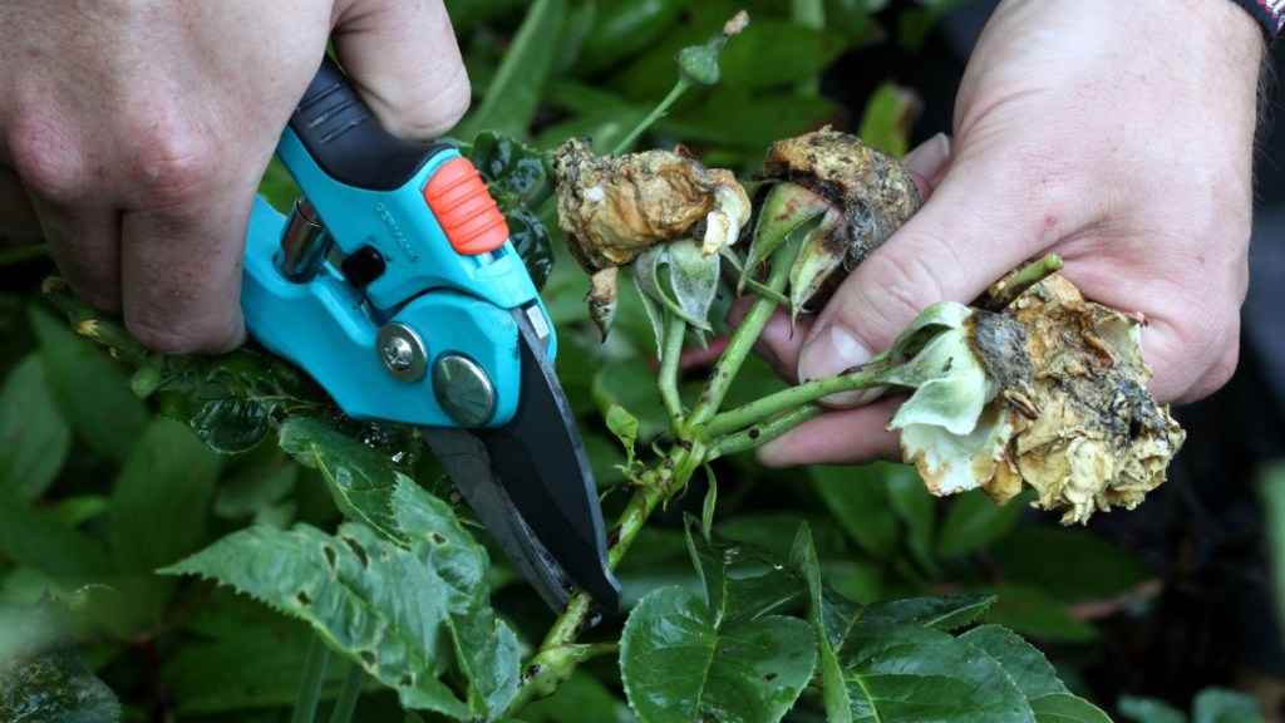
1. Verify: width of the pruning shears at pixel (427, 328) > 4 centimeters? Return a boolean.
true
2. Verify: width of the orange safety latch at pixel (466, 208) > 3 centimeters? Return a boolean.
false
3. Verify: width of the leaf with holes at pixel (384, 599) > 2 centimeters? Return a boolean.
true
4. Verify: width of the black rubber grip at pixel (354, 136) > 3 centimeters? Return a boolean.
false
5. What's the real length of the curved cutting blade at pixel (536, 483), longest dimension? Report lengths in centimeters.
8.5
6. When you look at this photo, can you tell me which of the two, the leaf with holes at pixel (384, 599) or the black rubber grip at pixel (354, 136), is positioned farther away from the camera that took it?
black rubber grip
